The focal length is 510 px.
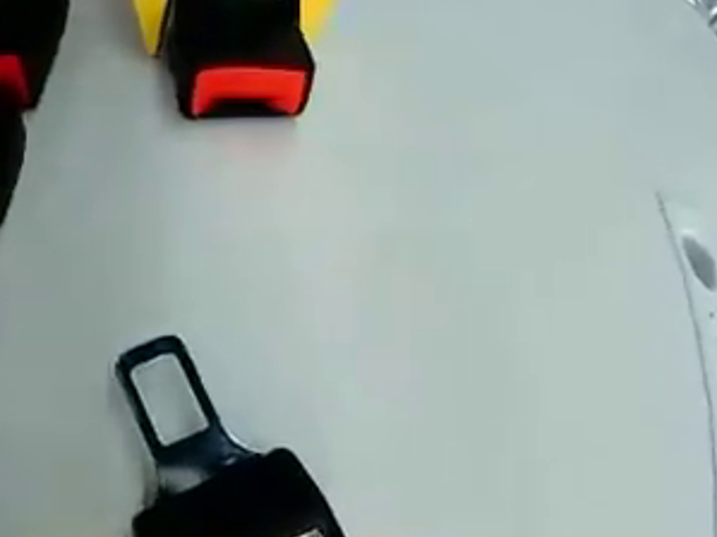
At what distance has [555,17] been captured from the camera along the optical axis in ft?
1.282

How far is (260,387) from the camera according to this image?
0.154 meters

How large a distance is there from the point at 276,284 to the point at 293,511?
0.081m

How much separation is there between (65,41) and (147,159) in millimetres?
84

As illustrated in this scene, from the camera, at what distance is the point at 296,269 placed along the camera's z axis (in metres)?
0.177

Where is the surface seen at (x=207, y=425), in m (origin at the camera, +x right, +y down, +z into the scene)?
(-0.042, 0.044, 0.134)

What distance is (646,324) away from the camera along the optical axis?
254 mm

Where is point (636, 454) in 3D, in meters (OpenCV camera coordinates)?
(0.144, 0.082, 0.213)

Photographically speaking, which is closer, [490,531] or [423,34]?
[490,531]

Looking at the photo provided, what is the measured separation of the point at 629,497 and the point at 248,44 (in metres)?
0.253

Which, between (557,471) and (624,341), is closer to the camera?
(557,471)

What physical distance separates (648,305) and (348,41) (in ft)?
0.712

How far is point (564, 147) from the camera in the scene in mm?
289

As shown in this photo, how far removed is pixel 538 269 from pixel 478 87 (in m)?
0.115

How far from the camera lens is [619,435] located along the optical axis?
0.212 metres

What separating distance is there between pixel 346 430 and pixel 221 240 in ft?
0.252

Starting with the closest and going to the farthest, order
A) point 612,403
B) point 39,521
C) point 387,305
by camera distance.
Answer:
point 39,521
point 387,305
point 612,403

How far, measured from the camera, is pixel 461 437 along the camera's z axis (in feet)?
0.576

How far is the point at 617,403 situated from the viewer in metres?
0.219

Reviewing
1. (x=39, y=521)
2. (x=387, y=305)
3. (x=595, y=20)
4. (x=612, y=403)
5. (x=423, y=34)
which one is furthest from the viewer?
(x=595, y=20)

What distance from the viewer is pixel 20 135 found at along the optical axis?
139 mm

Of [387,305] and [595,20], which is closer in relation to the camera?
[387,305]

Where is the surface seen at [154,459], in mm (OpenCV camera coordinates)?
(-54, 52, 123)
